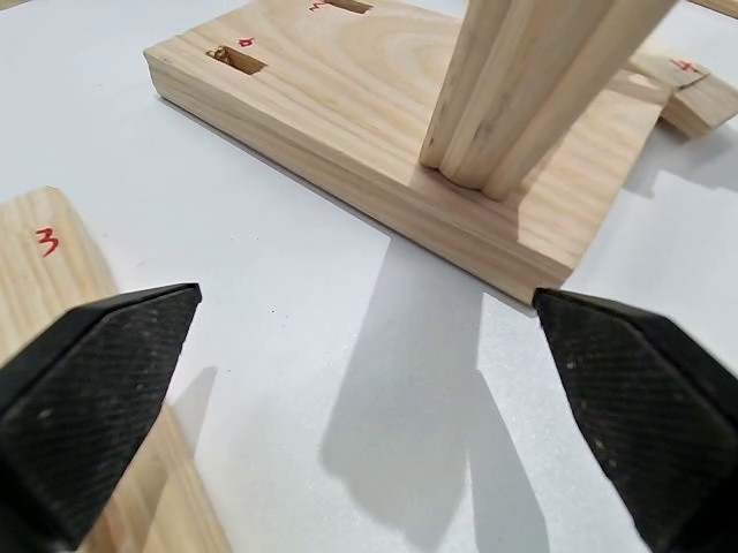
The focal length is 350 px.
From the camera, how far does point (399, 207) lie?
14.2 cm

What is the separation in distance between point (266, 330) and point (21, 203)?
0.109 m

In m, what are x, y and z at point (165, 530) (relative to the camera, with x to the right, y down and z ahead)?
(-0.050, 0.061, 0.087)

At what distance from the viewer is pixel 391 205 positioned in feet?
0.473

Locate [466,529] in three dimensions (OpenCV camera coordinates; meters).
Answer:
(0.028, 0.069, 0.099)

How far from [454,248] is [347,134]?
0.216 ft

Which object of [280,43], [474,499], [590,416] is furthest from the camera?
[280,43]

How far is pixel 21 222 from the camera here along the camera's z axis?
0.422 feet

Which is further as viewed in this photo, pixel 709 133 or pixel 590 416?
pixel 709 133

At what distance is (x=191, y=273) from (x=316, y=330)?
5.7 cm

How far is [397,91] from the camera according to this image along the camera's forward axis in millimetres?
164

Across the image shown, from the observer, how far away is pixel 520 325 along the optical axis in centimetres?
13.2

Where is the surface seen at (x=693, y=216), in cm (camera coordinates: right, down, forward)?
(15.4, -3.3, 16.4)

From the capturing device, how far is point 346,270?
14.3cm

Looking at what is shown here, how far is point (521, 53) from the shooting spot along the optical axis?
0.295ft

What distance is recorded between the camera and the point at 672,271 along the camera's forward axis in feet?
0.482

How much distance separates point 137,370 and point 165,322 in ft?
0.042

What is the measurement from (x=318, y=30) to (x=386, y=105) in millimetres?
77

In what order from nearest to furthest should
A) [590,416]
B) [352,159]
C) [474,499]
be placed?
1. [590,416]
2. [474,499]
3. [352,159]

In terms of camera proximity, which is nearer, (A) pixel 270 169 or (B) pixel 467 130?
(B) pixel 467 130

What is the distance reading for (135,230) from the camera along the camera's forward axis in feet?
0.503

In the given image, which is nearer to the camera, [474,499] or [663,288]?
[474,499]

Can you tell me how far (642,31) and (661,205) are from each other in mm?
120
